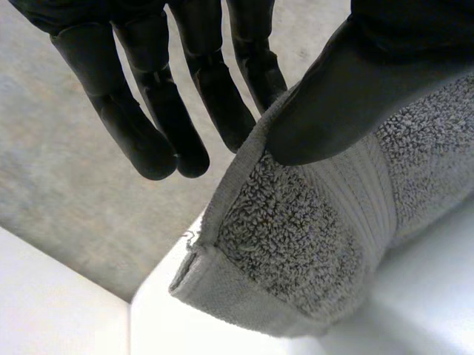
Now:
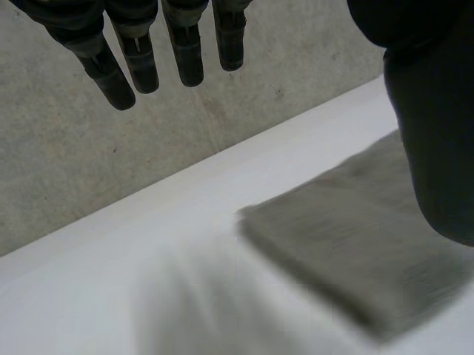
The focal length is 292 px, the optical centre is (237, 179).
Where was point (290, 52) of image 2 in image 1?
[298, 11]
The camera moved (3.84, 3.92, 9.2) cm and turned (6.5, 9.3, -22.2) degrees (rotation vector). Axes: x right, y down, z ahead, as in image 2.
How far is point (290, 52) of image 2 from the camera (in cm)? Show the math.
Same point in image 1: (298, 11)
Lens distortion: small
Without the rotation = (298, 11) rotated by (-6.5, -9.3, 22.2) degrees = (297, 80)
Shift in y = 80 - 52 = 28 px
Pixels from centre = 80 - 179 = -99 px
Depth = (focal length * move down - pixels from centre * move ahead) / shift = (292 * 3.92 - (-99) * 9.2) / 28 = (1144.64 - (-910.8)) / 28 = 2055.44 / 28 = 73.4 cm
